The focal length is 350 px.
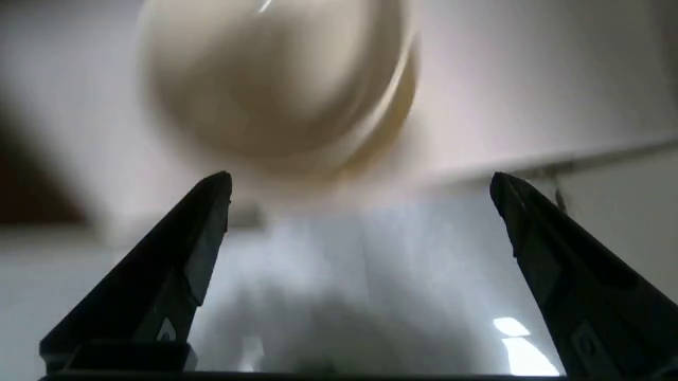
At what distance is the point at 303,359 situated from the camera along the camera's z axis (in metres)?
0.666

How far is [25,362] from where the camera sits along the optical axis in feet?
1.879

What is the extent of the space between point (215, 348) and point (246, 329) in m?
0.086

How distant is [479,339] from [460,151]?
48.2 centimetres

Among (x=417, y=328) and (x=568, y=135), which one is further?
(x=417, y=328)

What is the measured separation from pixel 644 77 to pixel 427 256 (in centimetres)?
44.0

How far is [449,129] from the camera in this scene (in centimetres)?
23.9

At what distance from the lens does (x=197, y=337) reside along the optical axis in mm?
724

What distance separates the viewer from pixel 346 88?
0.821ft

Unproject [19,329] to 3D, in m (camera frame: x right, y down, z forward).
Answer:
(-0.526, 0.230, 0.567)

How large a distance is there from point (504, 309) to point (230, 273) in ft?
1.679

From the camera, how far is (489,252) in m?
0.585

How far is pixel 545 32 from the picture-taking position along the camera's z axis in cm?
22.8

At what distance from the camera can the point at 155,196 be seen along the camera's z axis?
27.7cm

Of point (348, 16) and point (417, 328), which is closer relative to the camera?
point (348, 16)

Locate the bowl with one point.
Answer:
(282,86)

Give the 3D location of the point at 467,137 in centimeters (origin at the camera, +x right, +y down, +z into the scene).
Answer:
(8.7, -3.6, 23.6)
